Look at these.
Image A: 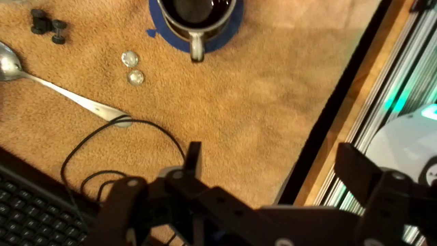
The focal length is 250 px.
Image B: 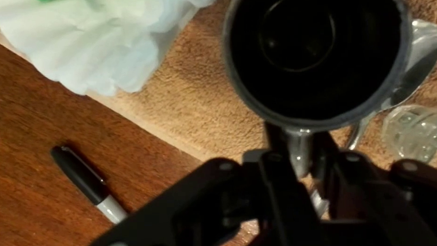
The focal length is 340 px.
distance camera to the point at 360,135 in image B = 223 millimeters.
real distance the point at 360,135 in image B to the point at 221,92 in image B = 95 millimeters.
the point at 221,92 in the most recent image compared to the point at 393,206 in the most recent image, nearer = The point at 393,206 in the most recent image.
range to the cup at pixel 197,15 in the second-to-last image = 305 millimeters.
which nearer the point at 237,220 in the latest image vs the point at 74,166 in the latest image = The point at 237,220 in the latest image.
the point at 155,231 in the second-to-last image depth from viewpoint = 392 millimeters.
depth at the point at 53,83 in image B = 239 millimeters.
